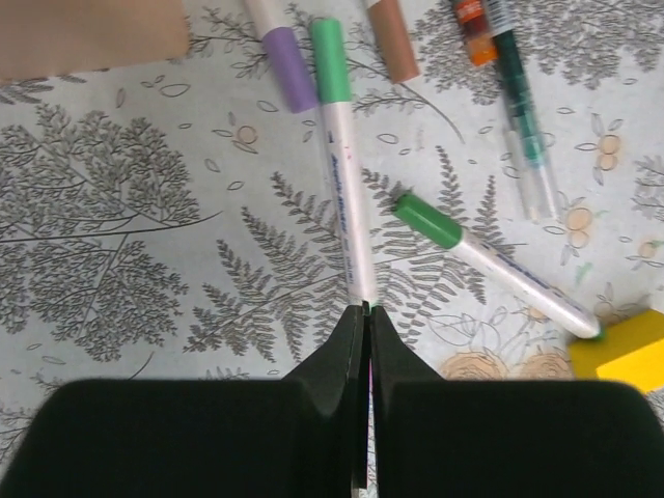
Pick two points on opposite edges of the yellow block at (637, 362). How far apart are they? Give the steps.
Actual size ≈ 3.4 cm
Endpoints: (621, 323), (649, 391)
Apparent size = √((649 - 621)² + (391 - 323)²) = 74 px
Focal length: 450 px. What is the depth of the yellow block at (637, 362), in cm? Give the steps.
Distance = focal length × actual size / apparent size = 450 × 3.4 / 74 = 20.7 cm
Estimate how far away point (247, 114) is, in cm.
18.1
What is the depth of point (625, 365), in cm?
20.6
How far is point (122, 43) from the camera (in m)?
0.168
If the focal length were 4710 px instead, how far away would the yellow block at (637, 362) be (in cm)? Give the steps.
Distance = focal length × actual size / apparent size = 4710 × 3.4 / 74 = 216.4 cm
